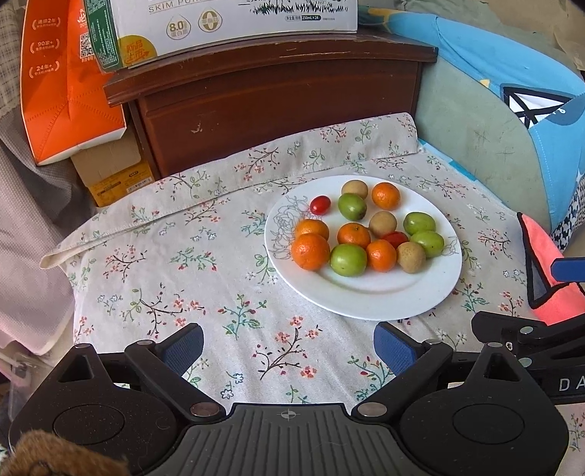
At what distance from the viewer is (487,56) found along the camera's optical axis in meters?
0.276

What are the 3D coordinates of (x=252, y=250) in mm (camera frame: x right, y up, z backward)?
(-40, -12, -282)

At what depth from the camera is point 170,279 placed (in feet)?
0.855

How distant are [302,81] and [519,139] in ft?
1.026

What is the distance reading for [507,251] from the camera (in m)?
0.276

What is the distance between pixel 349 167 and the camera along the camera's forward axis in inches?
15.56

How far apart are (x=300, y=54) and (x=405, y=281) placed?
0.285 metres

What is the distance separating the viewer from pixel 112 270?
271 mm

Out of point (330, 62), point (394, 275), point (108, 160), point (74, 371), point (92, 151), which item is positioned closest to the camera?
point (74, 371)

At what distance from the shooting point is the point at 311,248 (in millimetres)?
234

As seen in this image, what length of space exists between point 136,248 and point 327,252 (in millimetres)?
213

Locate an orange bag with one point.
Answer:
[62,81]

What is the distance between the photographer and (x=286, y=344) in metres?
0.215

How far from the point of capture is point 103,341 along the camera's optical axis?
0.212m

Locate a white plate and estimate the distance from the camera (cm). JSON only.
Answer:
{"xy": [370, 294], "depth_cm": 23.4}

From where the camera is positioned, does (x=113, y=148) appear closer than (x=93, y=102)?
No

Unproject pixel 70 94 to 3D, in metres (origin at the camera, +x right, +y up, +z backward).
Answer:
(-0.326, 0.221, -0.288)

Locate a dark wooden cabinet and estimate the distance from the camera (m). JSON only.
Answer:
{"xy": [281, 99], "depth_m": 0.348}

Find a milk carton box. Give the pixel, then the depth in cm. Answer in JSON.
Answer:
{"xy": [227, 19], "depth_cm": 28.1}

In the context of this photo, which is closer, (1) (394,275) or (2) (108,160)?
(1) (394,275)

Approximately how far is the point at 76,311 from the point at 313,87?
0.403 metres
